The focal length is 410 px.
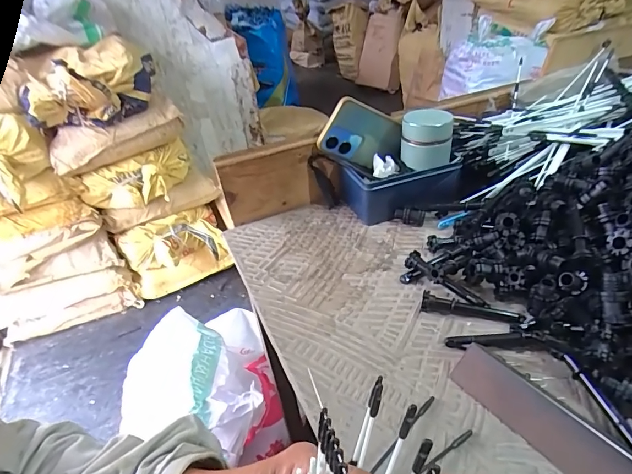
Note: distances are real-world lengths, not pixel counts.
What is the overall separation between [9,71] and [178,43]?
0.92 metres

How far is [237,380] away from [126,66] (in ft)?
3.69

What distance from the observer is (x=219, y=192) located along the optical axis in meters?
1.72

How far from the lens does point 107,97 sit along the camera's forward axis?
1314 millimetres

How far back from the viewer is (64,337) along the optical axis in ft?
5.28

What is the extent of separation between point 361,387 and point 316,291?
13.0cm

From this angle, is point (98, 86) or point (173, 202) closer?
point (98, 86)

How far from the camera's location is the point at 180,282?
5.739 feet

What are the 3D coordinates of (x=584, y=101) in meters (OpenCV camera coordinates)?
(0.357, -0.180, 0.534)

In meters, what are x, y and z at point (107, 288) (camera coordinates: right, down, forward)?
(-0.840, 0.209, 1.643)

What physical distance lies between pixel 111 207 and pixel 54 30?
630 millimetres

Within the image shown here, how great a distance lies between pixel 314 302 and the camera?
427mm

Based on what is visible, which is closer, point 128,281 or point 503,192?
point 503,192

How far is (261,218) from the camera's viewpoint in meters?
0.58

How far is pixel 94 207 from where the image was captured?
61.44 inches

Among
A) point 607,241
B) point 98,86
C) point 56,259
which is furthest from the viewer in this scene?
point 56,259

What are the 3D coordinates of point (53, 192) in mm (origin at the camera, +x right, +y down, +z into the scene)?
(-903, -153, 1415)

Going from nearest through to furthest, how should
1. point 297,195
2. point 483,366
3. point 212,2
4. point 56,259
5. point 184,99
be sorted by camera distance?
1. point 483,366
2. point 297,195
3. point 56,259
4. point 184,99
5. point 212,2

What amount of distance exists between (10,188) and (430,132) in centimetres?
132.7

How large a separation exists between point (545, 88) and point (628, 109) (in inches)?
5.63

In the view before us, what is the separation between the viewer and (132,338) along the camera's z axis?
1.58m

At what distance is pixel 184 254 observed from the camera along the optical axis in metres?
1.74

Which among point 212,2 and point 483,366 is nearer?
point 483,366
